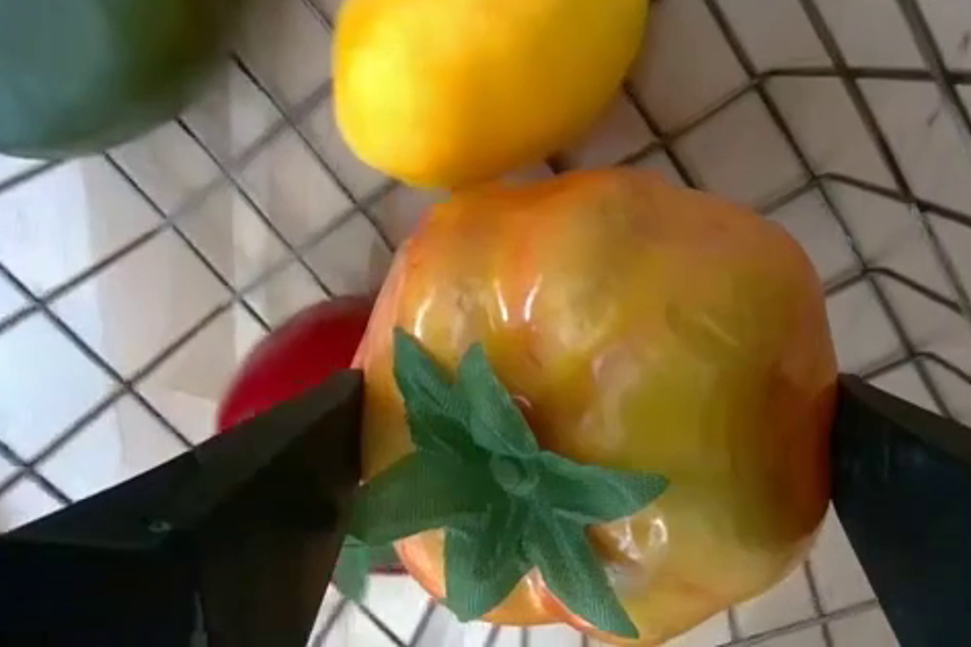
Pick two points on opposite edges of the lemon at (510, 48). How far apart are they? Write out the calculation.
Physical size: about 6.0 cm
Edge pixels: (333, 48), (641, 48)
Size in the image = 641 - 333 = 308 px
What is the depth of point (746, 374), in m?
0.085
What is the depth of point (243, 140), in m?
0.192
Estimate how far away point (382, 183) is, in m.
0.190
